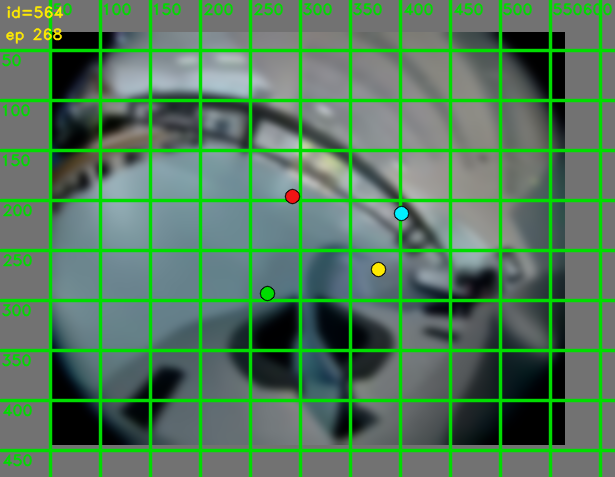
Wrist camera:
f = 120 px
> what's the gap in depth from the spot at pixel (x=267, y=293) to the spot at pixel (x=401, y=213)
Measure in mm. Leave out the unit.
3973
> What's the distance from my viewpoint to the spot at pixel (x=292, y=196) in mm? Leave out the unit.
399
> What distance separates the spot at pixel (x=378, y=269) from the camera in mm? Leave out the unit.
172
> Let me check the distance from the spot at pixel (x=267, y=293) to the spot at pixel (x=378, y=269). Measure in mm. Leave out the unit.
166
